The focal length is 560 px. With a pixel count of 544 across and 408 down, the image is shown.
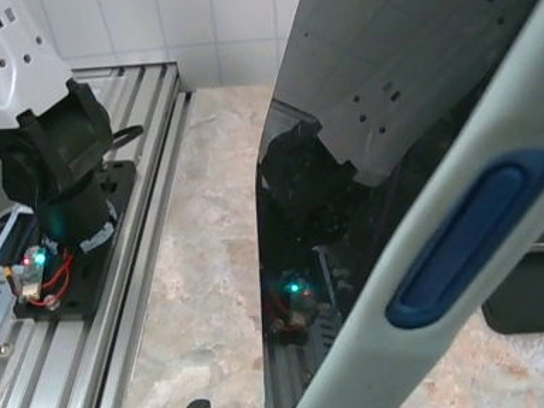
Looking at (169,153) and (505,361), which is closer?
(505,361)

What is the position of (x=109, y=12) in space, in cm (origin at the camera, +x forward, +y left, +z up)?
(70.3, 20.5, 24.2)

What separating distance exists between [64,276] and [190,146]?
0.688 feet

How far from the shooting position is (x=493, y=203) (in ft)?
0.135

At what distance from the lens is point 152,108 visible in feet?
2.223

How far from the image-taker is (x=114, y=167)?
23.29 inches

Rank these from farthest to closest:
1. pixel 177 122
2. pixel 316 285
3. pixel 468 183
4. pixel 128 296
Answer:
pixel 177 122, pixel 128 296, pixel 316 285, pixel 468 183

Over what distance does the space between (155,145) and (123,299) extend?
213 mm

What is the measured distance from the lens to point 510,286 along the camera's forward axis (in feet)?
1.437

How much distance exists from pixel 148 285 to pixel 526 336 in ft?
0.994

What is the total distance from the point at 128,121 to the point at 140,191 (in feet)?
0.444

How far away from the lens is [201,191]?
0.556m

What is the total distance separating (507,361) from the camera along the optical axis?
1.295 ft

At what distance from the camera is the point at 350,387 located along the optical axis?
0.061 meters

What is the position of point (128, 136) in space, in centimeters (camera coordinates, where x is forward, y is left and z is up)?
(57.4, 14.9, 6.9)

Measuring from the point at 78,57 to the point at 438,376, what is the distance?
60.8cm

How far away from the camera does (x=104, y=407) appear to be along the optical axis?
0.391 meters

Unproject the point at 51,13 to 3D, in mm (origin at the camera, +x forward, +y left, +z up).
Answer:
(703, 279, 241)

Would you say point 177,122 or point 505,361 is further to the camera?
point 177,122

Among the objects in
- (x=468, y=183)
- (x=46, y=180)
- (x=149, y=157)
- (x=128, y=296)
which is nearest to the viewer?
(x=468, y=183)

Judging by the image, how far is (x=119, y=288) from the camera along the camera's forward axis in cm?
47.3

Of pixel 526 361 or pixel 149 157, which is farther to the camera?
pixel 149 157

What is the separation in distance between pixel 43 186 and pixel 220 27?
0.375 m
